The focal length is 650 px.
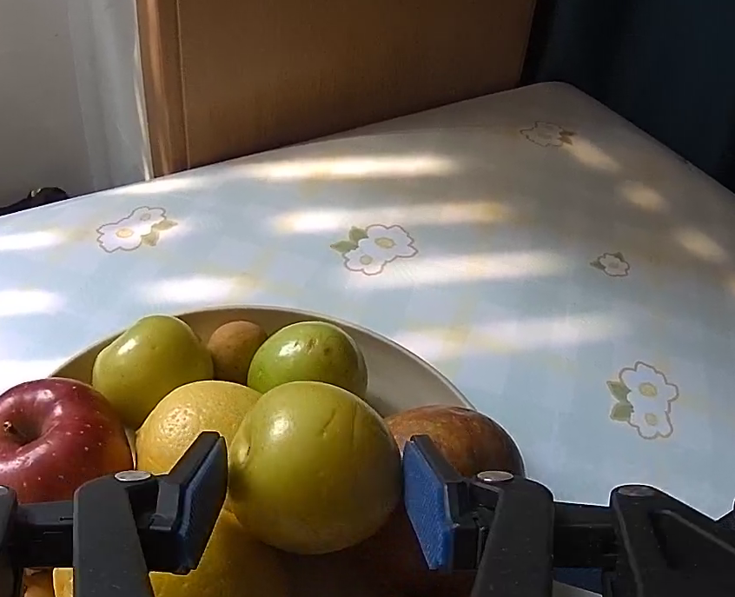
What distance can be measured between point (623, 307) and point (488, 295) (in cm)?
7.8

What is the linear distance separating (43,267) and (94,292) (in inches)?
1.59

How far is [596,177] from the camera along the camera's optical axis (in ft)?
1.426

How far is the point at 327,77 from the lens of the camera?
445mm

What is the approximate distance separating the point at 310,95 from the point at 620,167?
0.233 metres

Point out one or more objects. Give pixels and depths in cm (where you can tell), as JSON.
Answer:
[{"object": "large green-yellow fruit", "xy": [316, 464], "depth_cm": 13.9}, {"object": "red apple", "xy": [43, 441], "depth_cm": 17.8}, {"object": "yellow citrus", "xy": [191, 420]}, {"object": "brownish apple", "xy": [454, 434]}, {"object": "white bowl", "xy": [413, 360], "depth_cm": 26.6}]

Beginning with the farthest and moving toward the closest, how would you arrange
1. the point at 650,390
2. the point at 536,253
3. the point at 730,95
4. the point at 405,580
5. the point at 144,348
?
1. the point at 730,95
2. the point at 536,253
3. the point at 650,390
4. the point at 144,348
5. the point at 405,580

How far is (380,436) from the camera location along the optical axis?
15.0 centimetres

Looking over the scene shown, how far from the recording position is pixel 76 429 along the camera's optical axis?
18.4cm

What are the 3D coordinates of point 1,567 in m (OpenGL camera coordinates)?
(-0.048, -0.036, -0.071)

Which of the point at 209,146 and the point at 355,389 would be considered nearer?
the point at 355,389

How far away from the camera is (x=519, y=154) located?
44.7 cm

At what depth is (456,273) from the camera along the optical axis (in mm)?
346

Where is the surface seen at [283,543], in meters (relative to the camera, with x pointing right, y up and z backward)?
(-0.019, -0.058, -0.145)

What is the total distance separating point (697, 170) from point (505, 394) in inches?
12.24

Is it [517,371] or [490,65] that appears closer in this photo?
[517,371]

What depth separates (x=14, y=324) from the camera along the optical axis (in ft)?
0.950

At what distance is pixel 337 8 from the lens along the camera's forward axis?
41.1 centimetres
